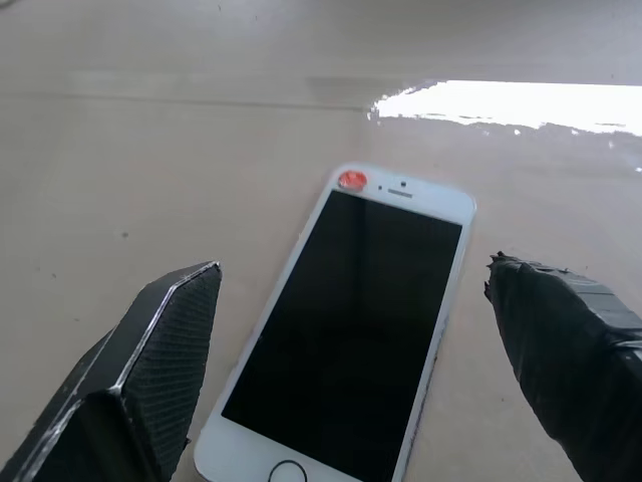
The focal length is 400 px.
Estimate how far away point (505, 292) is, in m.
0.092
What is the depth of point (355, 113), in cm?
18.9
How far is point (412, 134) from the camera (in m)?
0.178
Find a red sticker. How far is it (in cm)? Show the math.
Position in the image: (353, 180)
Edge pixels: (338, 180), (366, 180)
Span in pixels = 366 − 338 = 28 px
Actual span ≈ 1.2 cm
Distance from the camera = focal length × actual span / span in pixels = 400 × 1.2 / 28 = 17.1 cm
